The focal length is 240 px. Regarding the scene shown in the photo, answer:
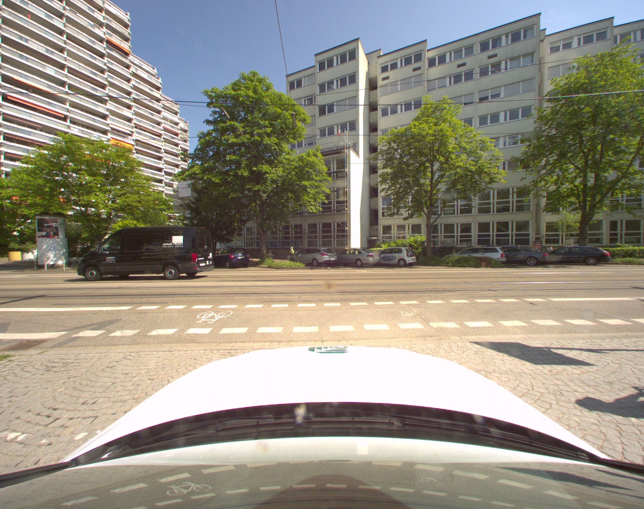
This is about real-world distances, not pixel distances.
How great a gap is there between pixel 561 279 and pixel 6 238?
54.3 metres

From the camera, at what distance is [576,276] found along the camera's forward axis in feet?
37.0

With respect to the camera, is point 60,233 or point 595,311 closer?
point 595,311

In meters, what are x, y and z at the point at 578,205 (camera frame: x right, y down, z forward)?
(24.54, -4.59, 23.08)

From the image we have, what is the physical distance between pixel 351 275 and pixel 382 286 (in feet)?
12.1

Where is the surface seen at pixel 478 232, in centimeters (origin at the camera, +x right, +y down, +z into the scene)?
(1845, -250, 2856)

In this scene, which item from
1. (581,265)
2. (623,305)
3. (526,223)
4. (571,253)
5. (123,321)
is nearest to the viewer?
(123,321)

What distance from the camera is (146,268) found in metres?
11.6

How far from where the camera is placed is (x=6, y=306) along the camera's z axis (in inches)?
273

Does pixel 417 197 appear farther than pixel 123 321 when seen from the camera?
Yes

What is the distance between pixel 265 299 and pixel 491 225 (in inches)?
1175

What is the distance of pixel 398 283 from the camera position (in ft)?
32.7

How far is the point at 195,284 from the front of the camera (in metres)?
10.6

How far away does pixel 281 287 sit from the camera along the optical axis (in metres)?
9.17

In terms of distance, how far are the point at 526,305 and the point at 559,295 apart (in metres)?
2.07

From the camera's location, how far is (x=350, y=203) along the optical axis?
85.8ft

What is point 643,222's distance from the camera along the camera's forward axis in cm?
2648

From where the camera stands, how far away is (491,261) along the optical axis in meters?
17.2

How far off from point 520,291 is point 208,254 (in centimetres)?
1248

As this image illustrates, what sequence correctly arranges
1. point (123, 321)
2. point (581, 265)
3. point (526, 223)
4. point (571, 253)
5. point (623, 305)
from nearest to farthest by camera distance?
point (123, 321) → point (623, 305) → point (581, 265) → point (571, 253) → point (526, 223)

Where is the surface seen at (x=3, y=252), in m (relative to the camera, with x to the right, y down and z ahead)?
(-40.54, -0.29, 31.61)

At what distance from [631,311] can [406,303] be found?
4985 millimetres

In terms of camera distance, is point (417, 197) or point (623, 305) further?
point (417, 197)
